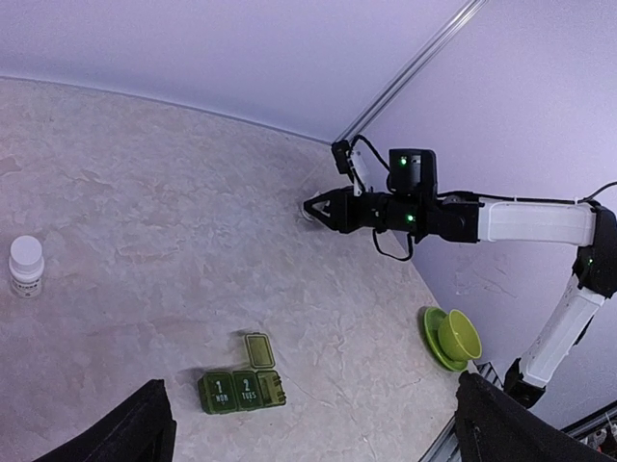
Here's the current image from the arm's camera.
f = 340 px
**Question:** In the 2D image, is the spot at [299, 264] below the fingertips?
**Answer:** No

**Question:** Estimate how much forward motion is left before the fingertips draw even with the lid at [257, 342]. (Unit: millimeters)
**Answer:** 204 mm

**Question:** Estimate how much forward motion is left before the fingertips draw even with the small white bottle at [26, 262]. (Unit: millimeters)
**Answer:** 108 mm

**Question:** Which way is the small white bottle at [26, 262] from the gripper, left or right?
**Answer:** Left

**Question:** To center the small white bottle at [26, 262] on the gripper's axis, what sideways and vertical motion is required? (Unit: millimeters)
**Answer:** Left: 221 mm / down: 22 mm

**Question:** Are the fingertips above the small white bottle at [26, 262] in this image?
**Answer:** No

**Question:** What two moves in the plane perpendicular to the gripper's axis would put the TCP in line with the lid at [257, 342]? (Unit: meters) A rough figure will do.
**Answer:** Left: 0.06 m / down: 0.18 m

